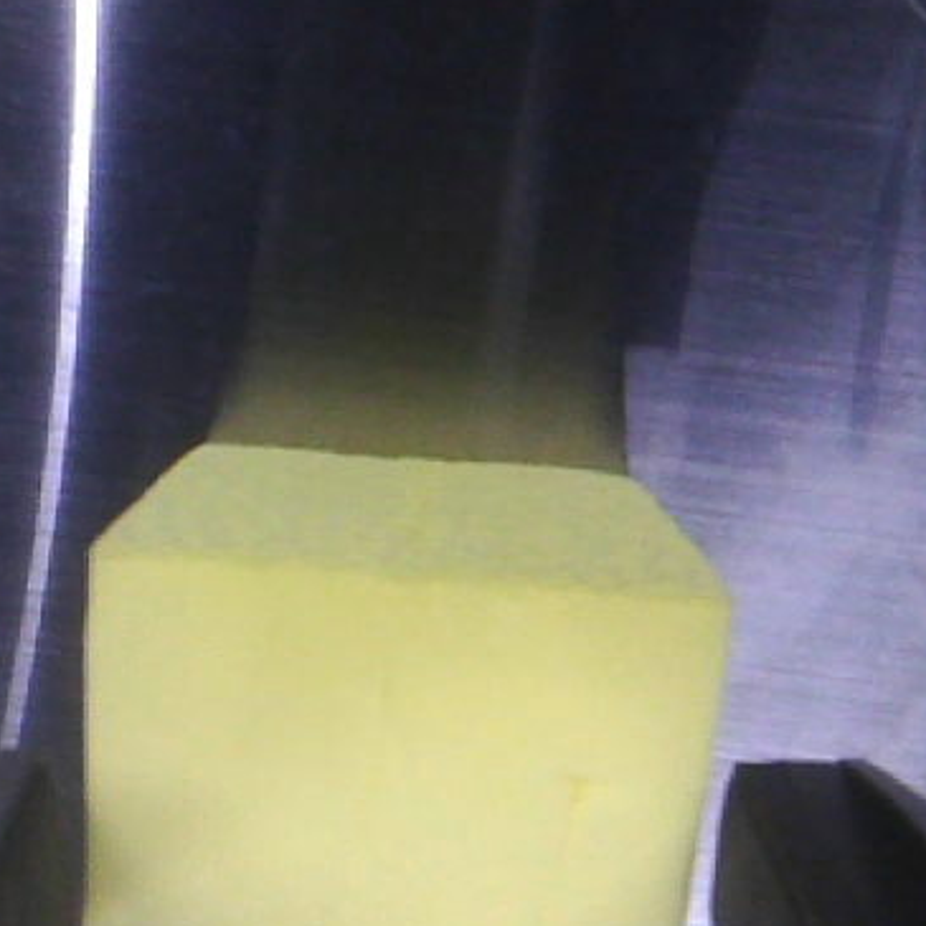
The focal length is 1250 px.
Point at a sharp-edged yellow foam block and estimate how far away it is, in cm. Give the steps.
Position in the image: (402, 706)
Opposite edges: (90, 784), (695, 824)
Span in the image = √((695 − 90)² + (824 − 784)²) = 606 px
Actual span ≈ 5.3 cm
Depth = focal length × actual span ÷ span in the image = 1250 × 5.3 ÷ 606 = 10.9 cm
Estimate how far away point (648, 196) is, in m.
0.162
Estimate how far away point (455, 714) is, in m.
0.105
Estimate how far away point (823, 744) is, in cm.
17.4
